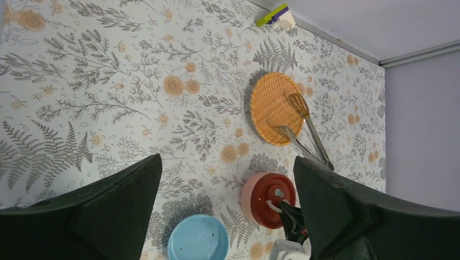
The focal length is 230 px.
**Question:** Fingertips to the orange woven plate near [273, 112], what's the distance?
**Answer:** 44.1 cm

